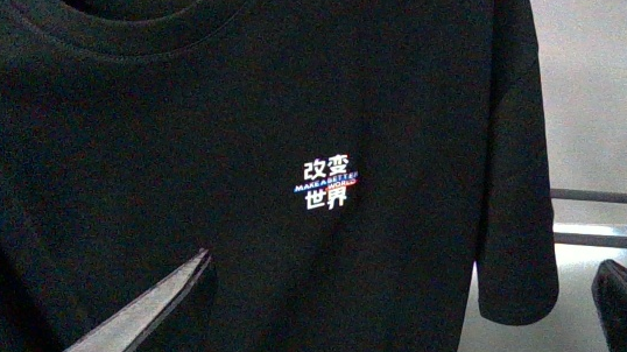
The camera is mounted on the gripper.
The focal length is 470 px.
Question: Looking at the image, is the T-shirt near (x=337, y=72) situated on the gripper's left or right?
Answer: left

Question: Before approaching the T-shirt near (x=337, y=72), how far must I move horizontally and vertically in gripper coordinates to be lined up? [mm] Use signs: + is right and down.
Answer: (-24, 21)

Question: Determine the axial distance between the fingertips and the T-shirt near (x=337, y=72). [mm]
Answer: 215

